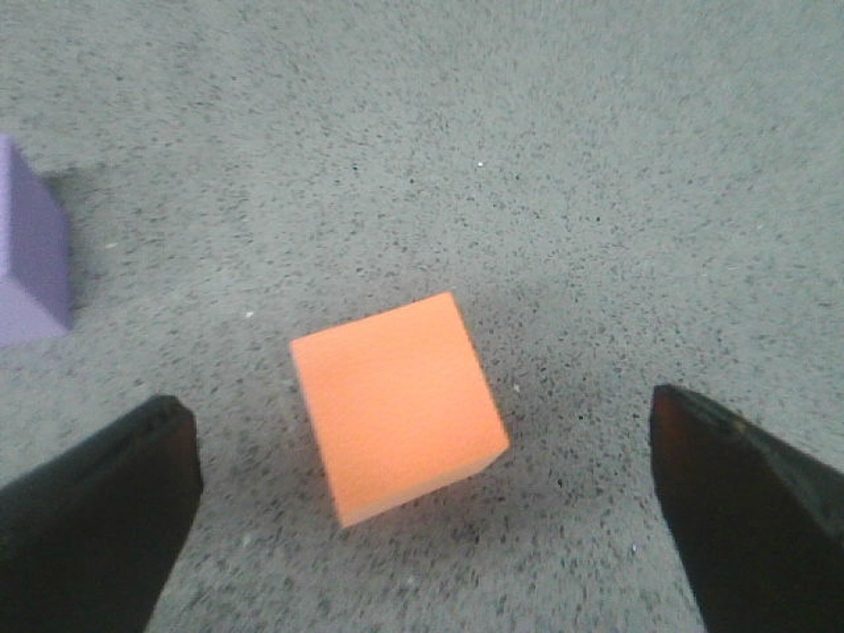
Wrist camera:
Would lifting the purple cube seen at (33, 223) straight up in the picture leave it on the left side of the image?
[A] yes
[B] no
[A]
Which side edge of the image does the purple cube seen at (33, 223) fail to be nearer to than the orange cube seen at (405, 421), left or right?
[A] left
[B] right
[B]
